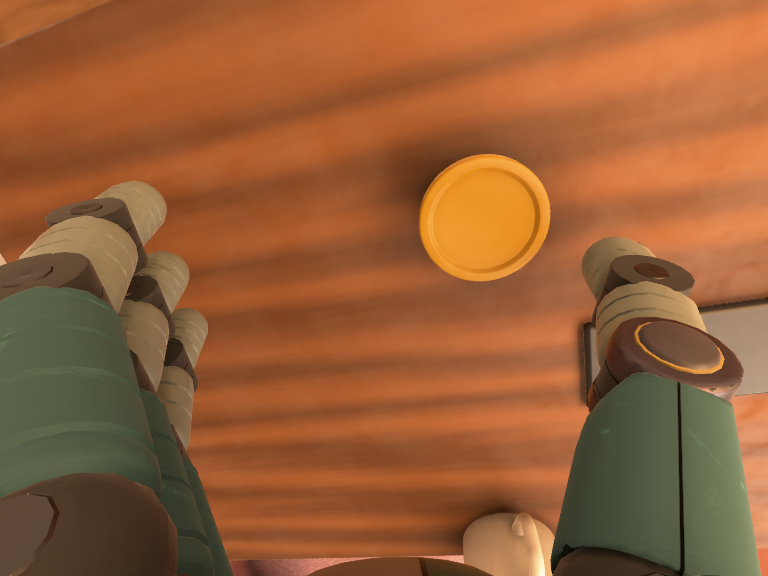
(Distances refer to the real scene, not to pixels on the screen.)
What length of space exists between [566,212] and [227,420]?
0.322 meters

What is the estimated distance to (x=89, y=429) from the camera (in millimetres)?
63

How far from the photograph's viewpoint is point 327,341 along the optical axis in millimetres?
292

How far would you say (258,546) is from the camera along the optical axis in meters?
0.425

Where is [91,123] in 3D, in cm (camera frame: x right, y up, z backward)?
(-18.5, 10.4, -24.1)

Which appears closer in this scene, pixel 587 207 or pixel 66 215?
pixel 66 215

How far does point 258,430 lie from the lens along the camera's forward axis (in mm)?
344

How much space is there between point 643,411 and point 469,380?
0.196 meters

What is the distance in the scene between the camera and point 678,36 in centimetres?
18.7

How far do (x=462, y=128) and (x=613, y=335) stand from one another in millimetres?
143

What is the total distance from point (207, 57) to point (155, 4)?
3.5cm

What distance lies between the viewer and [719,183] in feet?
0.700

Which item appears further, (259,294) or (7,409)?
(259,294)

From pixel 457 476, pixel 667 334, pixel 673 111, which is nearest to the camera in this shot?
pixel 667 334

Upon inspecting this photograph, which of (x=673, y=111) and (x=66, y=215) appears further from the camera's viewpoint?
(x=673, y=111)

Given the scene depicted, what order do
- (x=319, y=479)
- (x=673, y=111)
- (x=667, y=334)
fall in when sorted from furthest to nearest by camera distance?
(x=319, y=479), (x=673, y=111), (x=667, y=334)

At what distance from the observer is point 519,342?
273mm

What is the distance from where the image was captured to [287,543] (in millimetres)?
416

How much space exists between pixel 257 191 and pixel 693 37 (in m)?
0.249

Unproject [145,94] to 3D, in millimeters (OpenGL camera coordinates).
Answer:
(-144, 117, -229)

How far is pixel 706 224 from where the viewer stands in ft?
0.734

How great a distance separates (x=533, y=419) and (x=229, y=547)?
0.375 metres

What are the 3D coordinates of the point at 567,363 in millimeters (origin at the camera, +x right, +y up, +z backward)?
(133, -55, -276)
